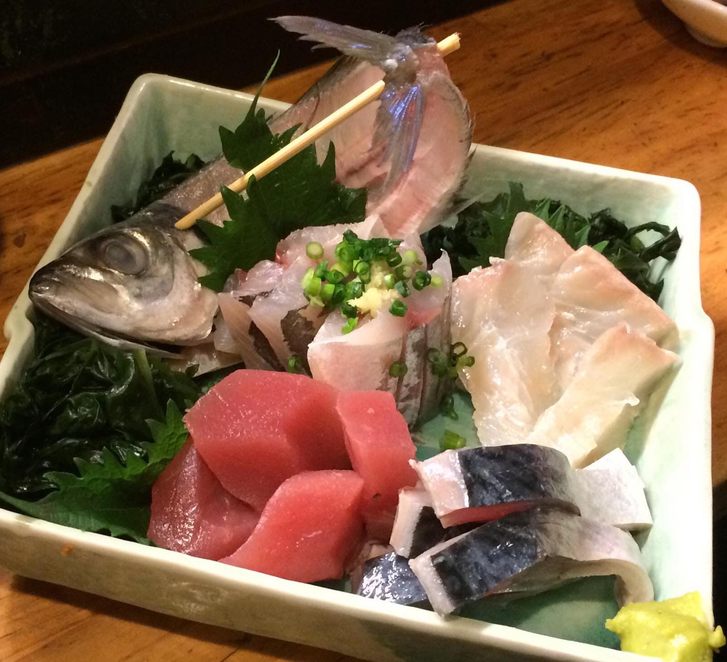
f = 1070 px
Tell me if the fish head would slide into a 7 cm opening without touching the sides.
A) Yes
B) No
A) Yes
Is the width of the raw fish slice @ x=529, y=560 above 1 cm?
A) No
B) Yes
B) Yes
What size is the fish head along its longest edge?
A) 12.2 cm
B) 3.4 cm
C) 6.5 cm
C) 6.5 cm
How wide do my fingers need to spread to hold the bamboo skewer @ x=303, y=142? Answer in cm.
0.4 cm
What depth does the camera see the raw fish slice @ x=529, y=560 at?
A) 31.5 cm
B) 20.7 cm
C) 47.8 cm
A) 31.5 cm
